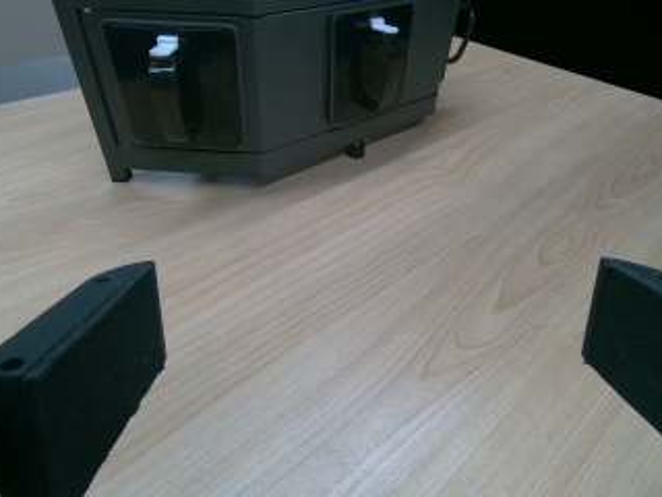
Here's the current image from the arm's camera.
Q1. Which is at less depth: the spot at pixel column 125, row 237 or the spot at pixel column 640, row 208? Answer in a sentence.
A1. That's the spot at pixel column 125, row 237.

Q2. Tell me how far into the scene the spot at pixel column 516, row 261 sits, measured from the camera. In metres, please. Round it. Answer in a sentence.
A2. It's about 0.33 m away.

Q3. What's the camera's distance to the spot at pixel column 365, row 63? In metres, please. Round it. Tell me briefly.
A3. Somewhere near 0.38 m.

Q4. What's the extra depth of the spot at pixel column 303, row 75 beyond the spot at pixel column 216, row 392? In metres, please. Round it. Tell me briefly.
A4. Looks like 0.12 m.

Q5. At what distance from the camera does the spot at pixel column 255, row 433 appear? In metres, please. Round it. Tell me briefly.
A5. Roughly 0.22 m from the viewpoint.

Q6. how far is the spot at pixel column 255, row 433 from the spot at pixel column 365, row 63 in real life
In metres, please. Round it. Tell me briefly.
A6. About 0.30 m.

